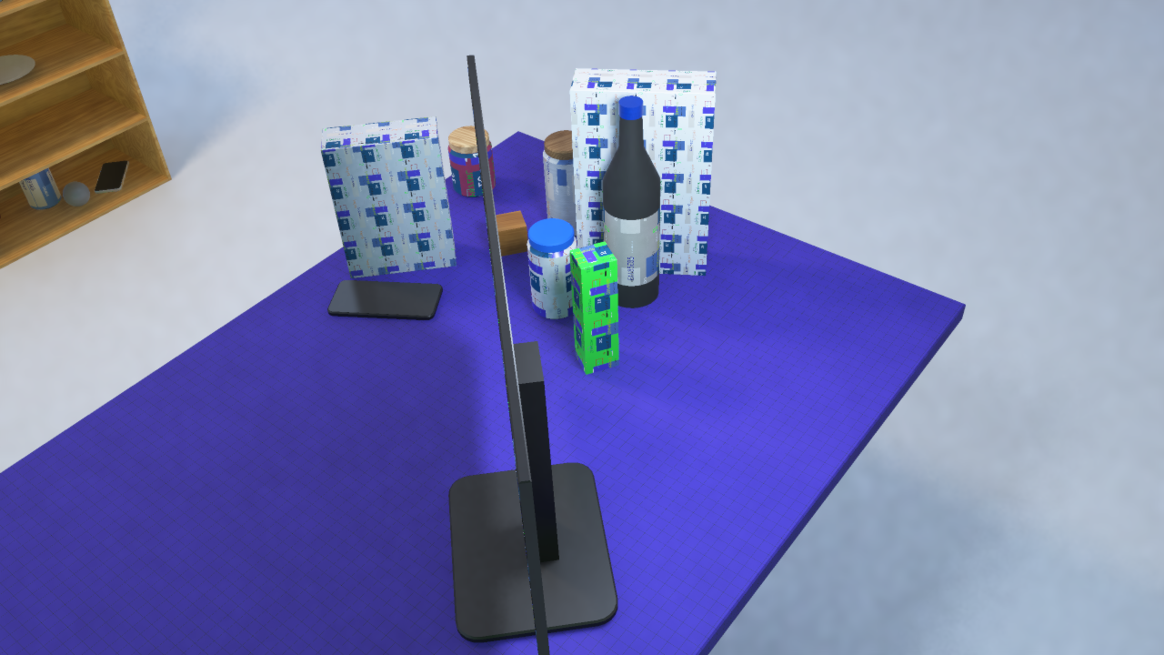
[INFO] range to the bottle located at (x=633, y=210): 1.3 metres
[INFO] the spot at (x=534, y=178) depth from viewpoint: 1.7 metres
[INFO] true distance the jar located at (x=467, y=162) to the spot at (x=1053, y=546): 1.2 metres
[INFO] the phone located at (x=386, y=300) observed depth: 1.5 metres
